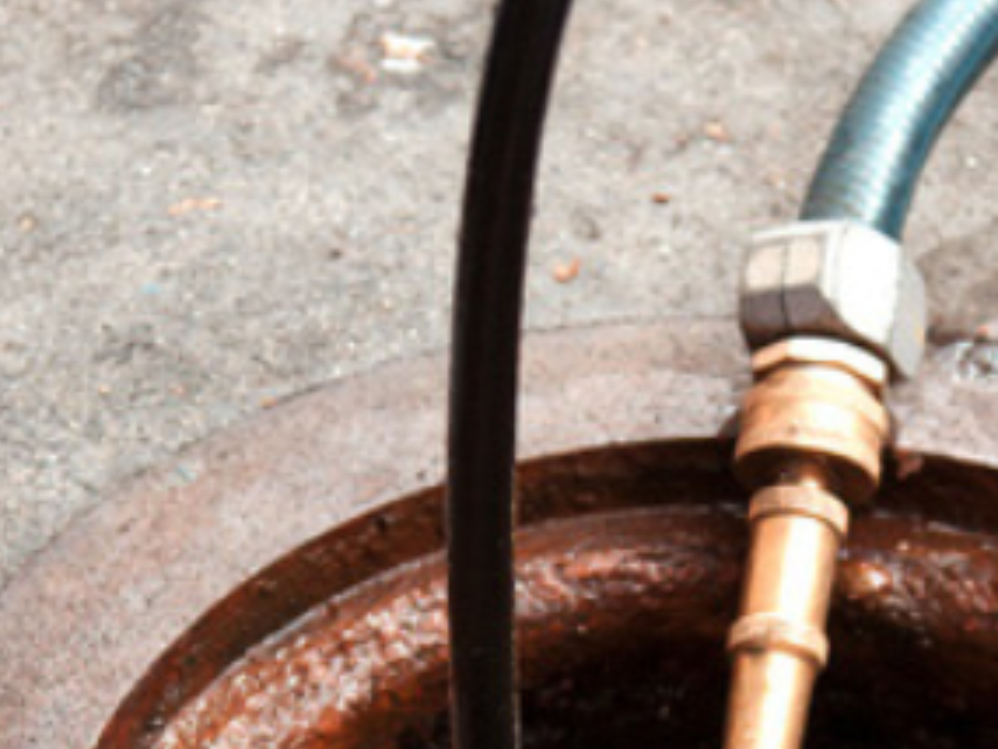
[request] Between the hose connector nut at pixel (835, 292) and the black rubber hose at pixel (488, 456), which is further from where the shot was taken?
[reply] The hose connector nut.
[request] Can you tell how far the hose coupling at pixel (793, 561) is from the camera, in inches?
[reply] 49 inches.
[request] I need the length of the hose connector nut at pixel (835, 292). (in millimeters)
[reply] 64 millimeters.
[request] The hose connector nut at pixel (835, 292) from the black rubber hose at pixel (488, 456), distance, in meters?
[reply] 0.23 meters.
